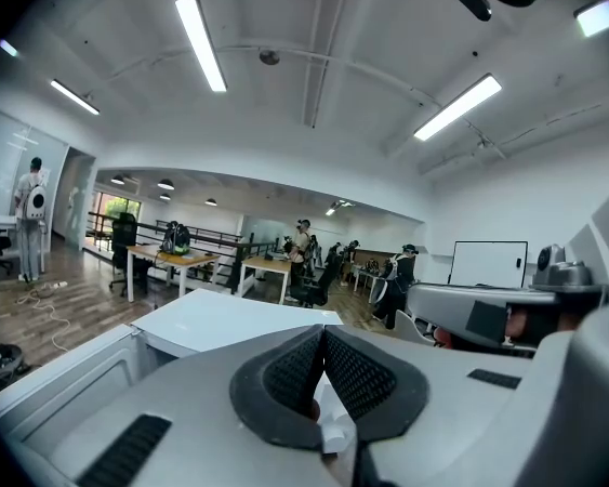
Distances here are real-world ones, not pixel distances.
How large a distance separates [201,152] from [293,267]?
2830 millimetres

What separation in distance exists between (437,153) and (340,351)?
12.404ft

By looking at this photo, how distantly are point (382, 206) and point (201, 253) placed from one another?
3186mm

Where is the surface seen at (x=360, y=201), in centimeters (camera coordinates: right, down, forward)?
(101.4, -76.6, 281.1)

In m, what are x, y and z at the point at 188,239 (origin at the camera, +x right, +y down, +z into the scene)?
(-1.590, -0.054, 2.032)

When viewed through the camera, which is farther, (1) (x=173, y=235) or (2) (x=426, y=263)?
(2) (x=426, y=263)

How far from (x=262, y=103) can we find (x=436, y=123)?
287.8 cm

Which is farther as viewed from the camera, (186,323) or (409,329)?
(409,329)

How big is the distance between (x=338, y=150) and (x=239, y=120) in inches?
77.64

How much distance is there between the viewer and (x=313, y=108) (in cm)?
225.1

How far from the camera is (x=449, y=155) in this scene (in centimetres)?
207.5

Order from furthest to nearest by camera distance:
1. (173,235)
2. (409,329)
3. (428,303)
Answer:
(173,235) > (409,329) > (428,303)

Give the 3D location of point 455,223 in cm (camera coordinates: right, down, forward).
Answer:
(272.1, -37.5, 223.8)

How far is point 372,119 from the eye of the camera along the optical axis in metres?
2.25

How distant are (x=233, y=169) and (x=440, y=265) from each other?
420.3cm

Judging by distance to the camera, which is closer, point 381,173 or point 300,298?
point 300,298

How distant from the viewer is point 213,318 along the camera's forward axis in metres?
0.33

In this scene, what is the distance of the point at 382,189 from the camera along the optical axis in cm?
283.3

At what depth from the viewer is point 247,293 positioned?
3039 mm

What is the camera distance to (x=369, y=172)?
2.82 m

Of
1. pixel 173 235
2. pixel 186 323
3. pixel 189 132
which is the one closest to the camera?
pixel 186 323

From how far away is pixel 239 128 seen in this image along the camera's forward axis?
8.643ft

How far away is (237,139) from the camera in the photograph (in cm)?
264.8
